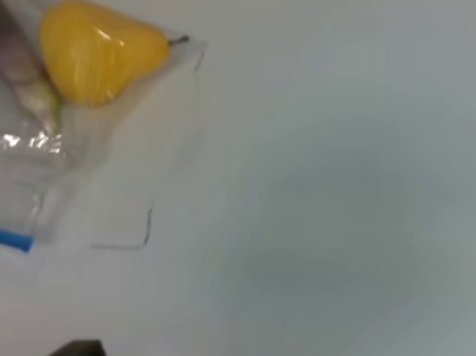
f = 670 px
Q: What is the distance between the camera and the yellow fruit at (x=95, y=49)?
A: around 0.481 m
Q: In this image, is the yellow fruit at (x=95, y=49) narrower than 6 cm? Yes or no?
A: no
